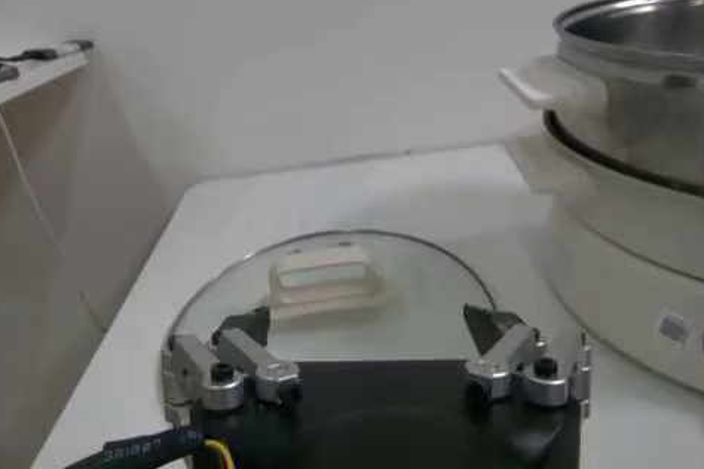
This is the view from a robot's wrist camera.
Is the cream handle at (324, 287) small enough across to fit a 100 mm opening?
yes
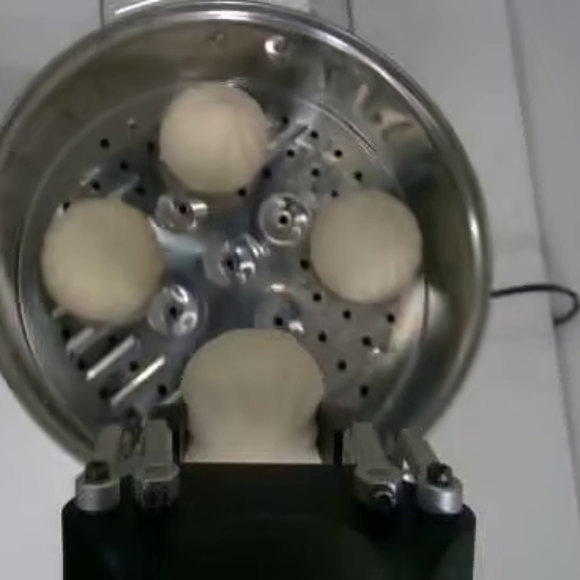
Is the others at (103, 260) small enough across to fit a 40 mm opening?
no
